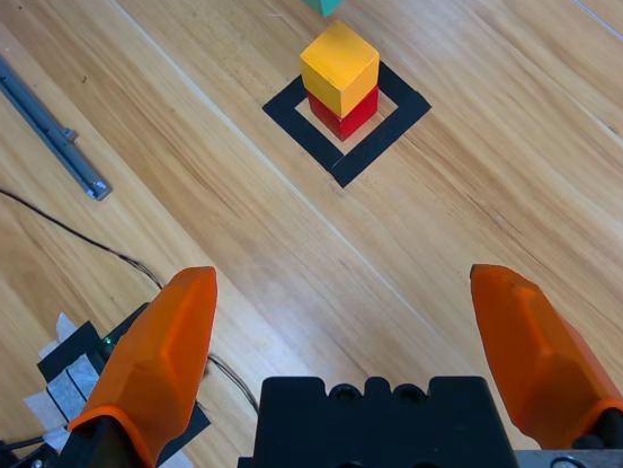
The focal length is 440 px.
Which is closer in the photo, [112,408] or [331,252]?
[112,408]

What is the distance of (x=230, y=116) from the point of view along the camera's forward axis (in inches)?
15.36

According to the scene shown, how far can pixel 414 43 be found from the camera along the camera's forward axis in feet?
1.266

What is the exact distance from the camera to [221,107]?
1.289 ft

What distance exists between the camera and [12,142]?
406 mm

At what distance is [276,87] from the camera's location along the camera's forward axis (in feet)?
1.284

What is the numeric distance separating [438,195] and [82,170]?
0.298m

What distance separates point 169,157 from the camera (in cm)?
38.9

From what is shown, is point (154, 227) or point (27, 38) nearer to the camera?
point (154, 227)

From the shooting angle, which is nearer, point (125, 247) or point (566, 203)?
point (566, 203)

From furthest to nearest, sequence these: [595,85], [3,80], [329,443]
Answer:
[3,80], [595,85], [329,443]

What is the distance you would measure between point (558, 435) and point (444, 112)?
316mm

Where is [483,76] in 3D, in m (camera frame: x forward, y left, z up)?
(0.373, -0.146, 0.133)

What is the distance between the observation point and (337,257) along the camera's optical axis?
0.356m

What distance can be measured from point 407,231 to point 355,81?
0.123 metres

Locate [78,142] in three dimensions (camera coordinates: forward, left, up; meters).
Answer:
(0.400, 0.206, 0.080)

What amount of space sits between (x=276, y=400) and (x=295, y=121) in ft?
1.078

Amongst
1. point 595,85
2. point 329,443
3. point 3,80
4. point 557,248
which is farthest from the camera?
point 3,80

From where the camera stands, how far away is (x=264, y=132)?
384 mm

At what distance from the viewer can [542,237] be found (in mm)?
342

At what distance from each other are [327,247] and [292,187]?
0.192 ft

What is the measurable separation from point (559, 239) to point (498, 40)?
0.178 m

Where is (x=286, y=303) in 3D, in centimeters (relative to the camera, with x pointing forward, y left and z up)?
(35.2, 2.0, -5.6)
